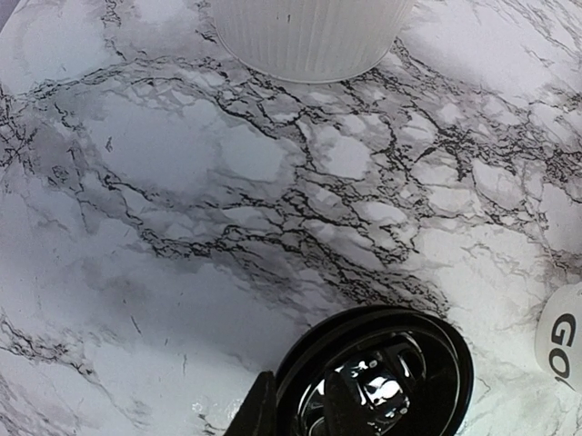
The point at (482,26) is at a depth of 16 cm.
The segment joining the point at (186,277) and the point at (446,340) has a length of 12 cm.
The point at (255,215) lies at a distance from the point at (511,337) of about 16 cm.
